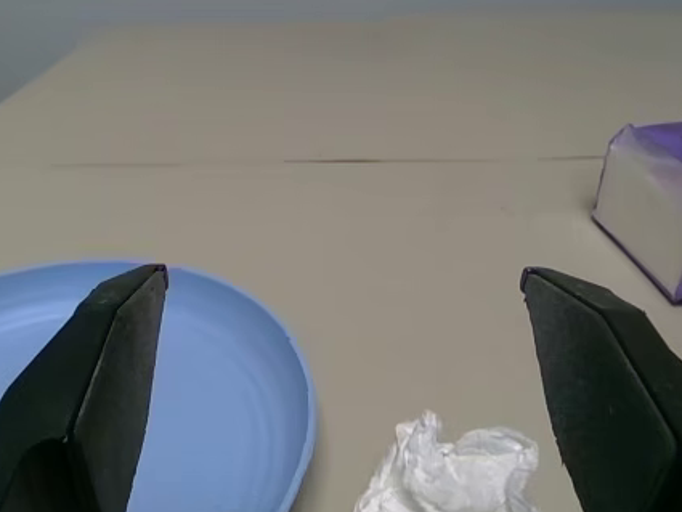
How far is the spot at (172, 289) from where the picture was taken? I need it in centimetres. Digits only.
28.6
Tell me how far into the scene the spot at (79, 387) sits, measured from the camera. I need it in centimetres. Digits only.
8.0
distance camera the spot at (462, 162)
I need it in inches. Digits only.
18.5
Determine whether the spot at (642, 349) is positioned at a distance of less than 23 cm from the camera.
yes
